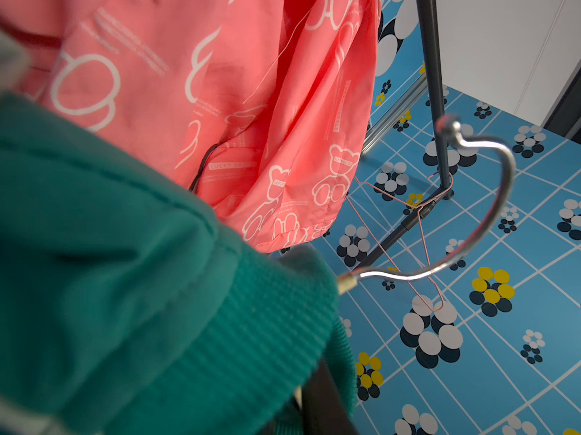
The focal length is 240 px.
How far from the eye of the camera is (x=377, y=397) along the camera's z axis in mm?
634

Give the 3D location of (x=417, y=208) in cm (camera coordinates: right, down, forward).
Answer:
(31.3, -2.1, 61.4)

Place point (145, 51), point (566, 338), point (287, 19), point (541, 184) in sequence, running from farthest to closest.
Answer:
point (541, 184)
point (566, 338)
point (287, 19)
point (145, 51)

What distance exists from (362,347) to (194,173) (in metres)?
0.650

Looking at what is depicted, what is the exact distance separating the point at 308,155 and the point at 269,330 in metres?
0.194

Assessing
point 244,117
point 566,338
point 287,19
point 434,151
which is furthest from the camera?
point 434,151

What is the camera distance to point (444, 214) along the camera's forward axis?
662 millimetres

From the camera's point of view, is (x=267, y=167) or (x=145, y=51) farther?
(x=267, y=167)

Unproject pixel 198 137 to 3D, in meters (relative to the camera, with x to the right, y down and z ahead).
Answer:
(-0.078, -0.065, 0.203)

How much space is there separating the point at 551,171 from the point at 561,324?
31.1 centimetres

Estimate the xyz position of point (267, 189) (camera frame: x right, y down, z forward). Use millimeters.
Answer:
(-18, -22, 195)

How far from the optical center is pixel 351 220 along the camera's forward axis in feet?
2.579

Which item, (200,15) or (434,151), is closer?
(200,15)

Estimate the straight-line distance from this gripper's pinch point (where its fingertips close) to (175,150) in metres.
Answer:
0.113

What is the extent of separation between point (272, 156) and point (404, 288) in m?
0.606

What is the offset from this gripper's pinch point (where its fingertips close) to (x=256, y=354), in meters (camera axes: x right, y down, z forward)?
(-0.006, -0.012, -0.032)

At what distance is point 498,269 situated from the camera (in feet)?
1.895

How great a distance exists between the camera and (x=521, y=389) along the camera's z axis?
1.691 feet

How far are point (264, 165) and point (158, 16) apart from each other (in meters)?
0.119

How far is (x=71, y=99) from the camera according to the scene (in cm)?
10.1

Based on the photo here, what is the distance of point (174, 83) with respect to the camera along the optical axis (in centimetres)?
11.6

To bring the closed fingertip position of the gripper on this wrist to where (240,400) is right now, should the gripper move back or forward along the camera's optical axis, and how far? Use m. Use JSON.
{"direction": "back", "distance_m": 0.036}

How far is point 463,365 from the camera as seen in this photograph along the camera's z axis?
0.569 m

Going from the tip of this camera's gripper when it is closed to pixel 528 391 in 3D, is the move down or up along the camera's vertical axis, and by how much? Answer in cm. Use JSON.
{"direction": "down", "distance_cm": 27.7}

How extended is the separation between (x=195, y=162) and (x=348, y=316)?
64.0cm

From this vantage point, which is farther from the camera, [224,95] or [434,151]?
[434,151]

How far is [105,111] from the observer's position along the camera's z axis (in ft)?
0.362
